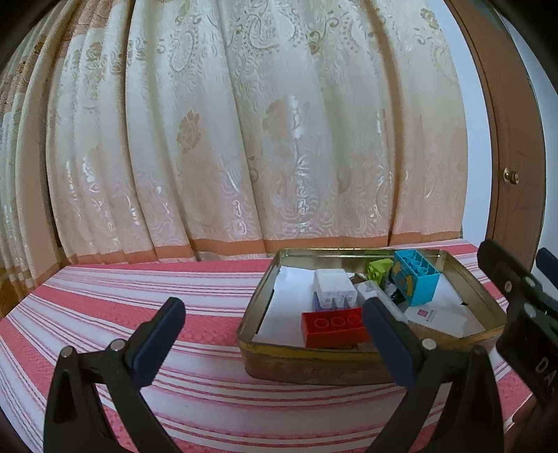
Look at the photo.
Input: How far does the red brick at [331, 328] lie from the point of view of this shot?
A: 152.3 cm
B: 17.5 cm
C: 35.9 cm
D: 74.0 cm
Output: B: 17.5 cm
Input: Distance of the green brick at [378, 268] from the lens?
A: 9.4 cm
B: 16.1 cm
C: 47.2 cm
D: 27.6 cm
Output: D: 27.6 cm
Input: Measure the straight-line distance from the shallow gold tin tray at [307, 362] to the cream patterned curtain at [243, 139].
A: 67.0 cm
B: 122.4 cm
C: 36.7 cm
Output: C: 36.7 cm
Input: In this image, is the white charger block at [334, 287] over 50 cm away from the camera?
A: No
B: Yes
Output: A: No
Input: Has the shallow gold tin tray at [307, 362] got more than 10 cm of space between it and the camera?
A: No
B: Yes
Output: B: Yes
